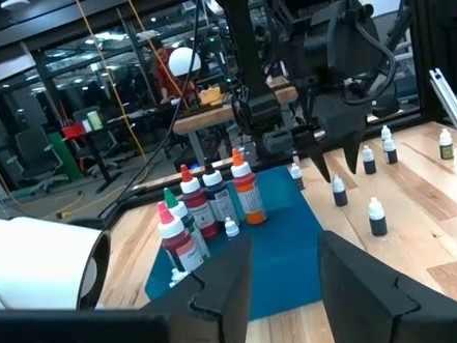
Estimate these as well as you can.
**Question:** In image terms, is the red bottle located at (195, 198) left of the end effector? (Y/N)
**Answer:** Y

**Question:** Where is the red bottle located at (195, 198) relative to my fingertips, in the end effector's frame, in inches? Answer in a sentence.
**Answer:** The TCP reaches the red bottle located at (195, 198) after a tool-frame translation of 3.9 in left, 4.8 in down and 13.8 in forward.

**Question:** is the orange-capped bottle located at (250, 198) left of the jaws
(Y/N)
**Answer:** Y

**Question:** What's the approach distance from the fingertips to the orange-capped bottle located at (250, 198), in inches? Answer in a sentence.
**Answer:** The orange-capped bottle located at (250, 198) lies ahead of the gripper tips, along the gripper axis, by 14.5 in.

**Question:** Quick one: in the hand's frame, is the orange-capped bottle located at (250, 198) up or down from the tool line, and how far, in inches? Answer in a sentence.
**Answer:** The up/down offset of the orange-capped bottle located at (250, 198) from the tool axis, in the gripper's frame, is 5.0 in down.

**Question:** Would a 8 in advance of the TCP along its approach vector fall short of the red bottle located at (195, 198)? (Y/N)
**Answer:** Y

